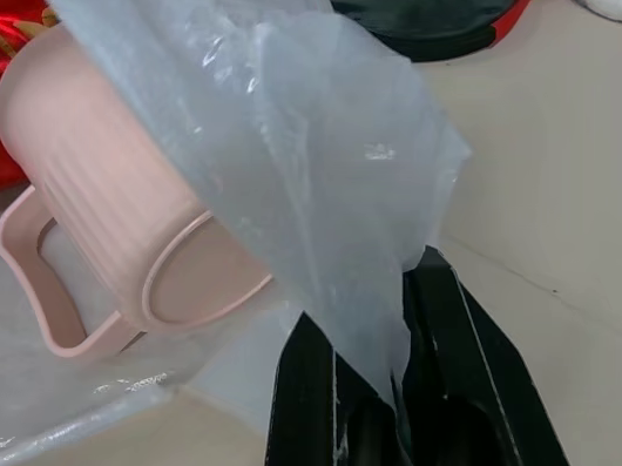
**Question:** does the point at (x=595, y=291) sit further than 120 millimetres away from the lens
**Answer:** yes

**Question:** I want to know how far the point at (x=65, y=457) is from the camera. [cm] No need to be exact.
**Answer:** 15 centimetres

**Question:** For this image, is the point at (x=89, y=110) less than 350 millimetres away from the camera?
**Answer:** yes

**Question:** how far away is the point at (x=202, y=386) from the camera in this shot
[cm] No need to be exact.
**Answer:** 17 centimetres

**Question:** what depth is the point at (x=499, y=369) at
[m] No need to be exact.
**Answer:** 0.06 metres

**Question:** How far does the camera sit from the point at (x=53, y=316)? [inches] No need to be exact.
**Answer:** 7 inches

